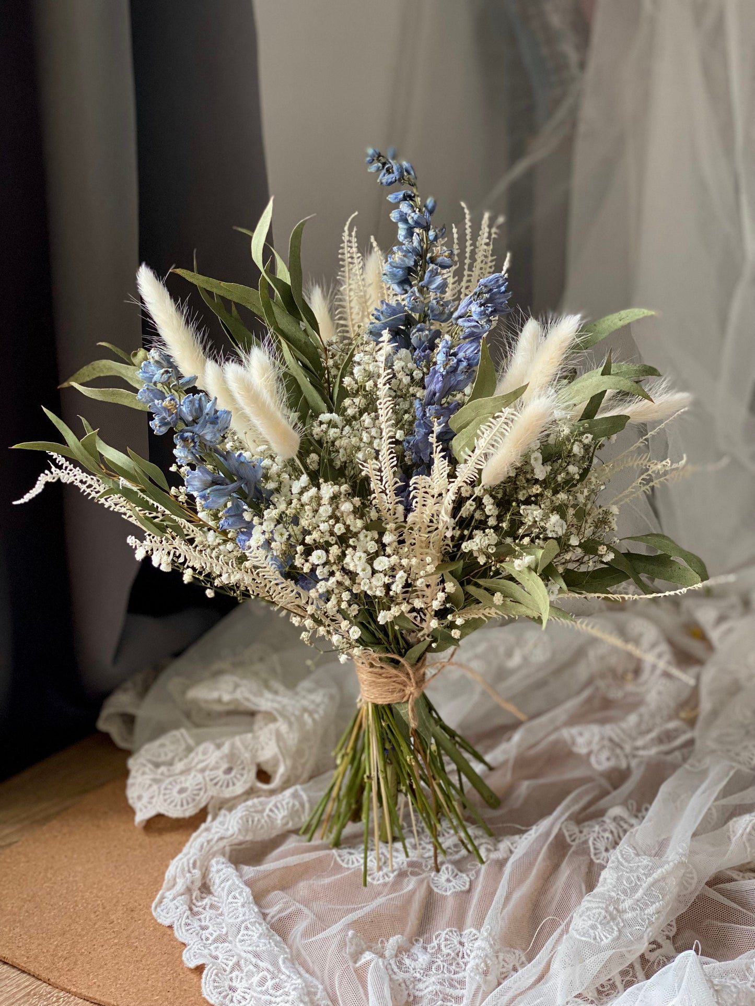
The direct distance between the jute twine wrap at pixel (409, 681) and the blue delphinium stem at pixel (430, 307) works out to 8.3 inches.
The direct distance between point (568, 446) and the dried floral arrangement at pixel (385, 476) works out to 3.8 inches.
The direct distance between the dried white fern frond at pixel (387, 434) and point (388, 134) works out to 17.5 inches.
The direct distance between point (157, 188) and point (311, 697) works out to 14.7 inches.
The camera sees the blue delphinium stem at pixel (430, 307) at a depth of 27.7 inches.
